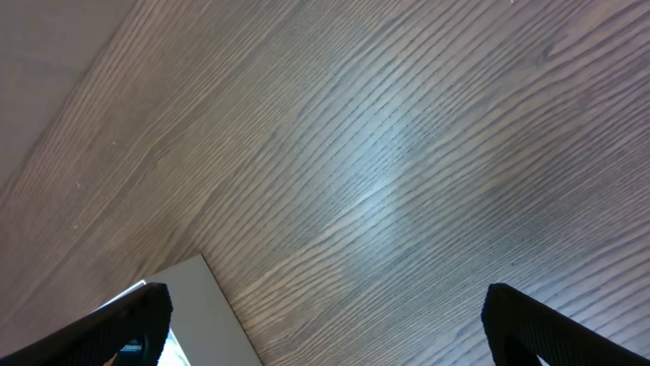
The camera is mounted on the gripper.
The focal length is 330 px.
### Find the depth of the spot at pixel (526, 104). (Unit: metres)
I'd say 0.298 m.

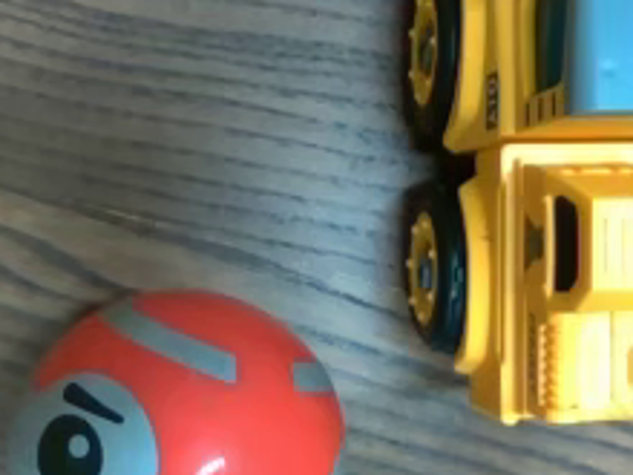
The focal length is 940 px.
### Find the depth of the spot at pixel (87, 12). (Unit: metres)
I'd say 0.195 m.

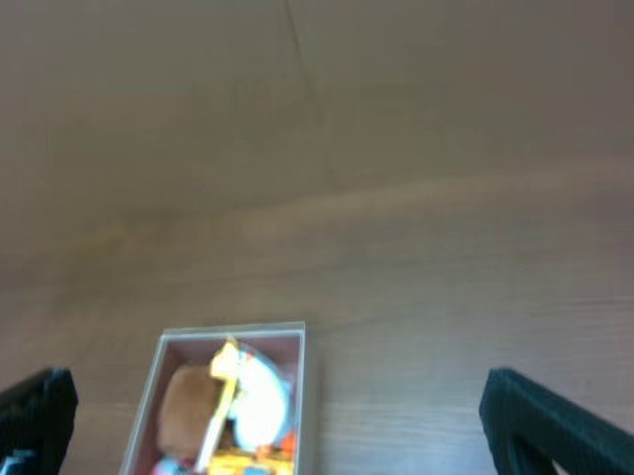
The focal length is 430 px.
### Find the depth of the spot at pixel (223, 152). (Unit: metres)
I'd say 0.705 m.

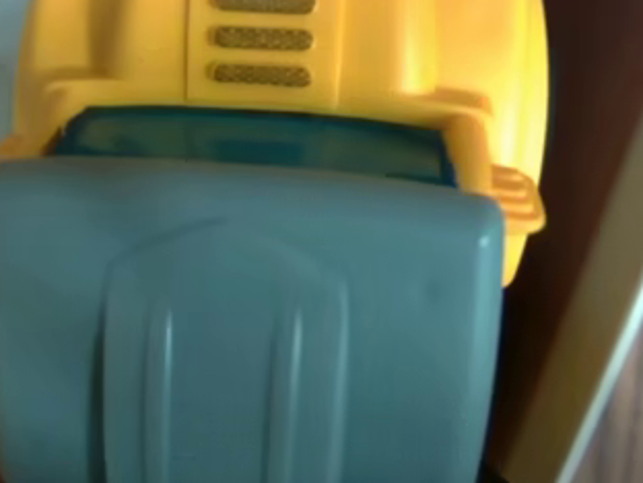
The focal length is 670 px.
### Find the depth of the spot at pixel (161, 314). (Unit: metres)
I'd say 0.060 m.

